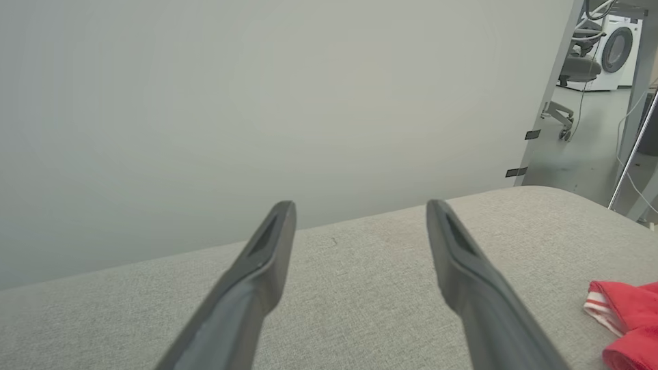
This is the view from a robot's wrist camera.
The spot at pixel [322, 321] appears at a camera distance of 274 millimetres.
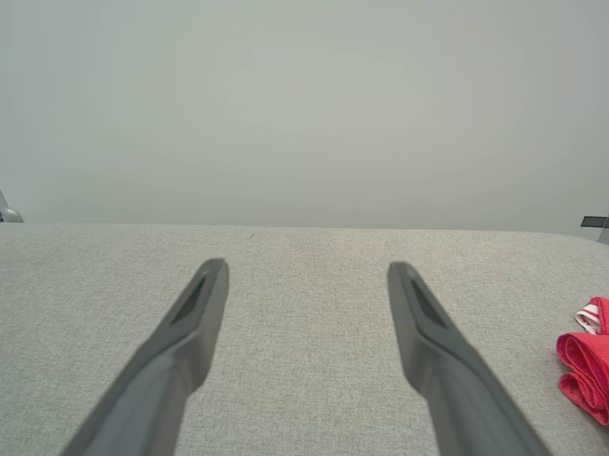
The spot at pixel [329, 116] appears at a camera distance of 647 millimetres.
